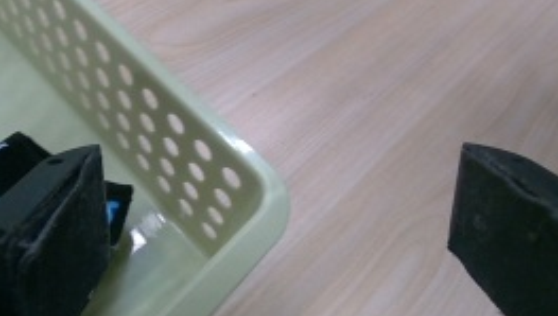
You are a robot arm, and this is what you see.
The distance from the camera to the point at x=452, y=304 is 0.241 meters.
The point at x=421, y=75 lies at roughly 0.329 meters from the camera.
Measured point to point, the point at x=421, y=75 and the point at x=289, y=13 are 0.103 meters apart.
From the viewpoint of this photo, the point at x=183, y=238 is 0.217 meters away.
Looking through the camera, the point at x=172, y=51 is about 0.279 meters away.
